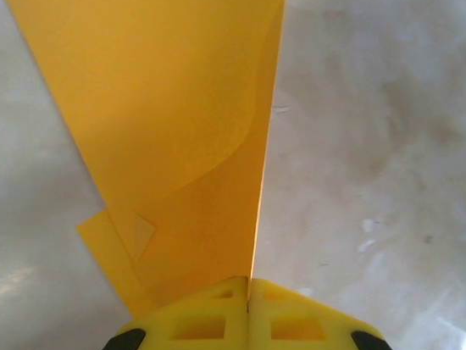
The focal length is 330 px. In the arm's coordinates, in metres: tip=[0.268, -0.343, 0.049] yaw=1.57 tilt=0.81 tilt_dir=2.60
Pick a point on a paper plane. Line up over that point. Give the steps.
Paper plane: at (183, 112)
Going straight down, the gripper lands at: (209, 285)
Gap right in the image: about -0.012 m
Gap up in the image: about 0.063 m
Image right, in the arm's axes = (cos(yaw), sin(yaw)) = (cos(1.57), sin(1.57)) = (0.001, 1.000)
Image up, in the arm's axes = (-sin(yaw), cos(yaw)) = (-1.000, 0.001)
Move = gap right * image right + gap up * image up = -0.012 * (0.001, 1.000) + 0.063 * (-1.000, 0.001) = (-0.063, -0.012) m
New position = tip + move = (0.268, -0.343) + (-0.063, -0.012) = (0.205, -0.355) m
Length of the move = sqrt((-0.063)^2 + (-0.012)^2) = 0.064 m
Lined up already (within 0.02 m)? 0.064 >= 0.02, so no
